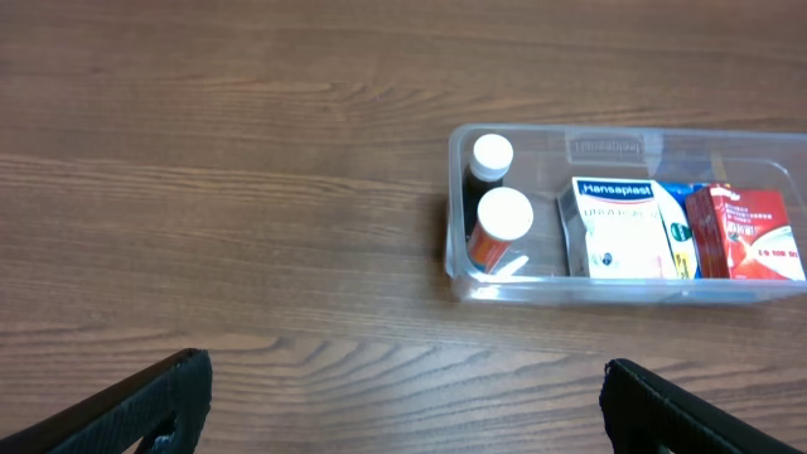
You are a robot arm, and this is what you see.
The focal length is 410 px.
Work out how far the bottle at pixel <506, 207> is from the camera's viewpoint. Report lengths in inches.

Roughly 10.0 in from the viewpoint.

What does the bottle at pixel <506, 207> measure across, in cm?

Just about 2.7 cm.

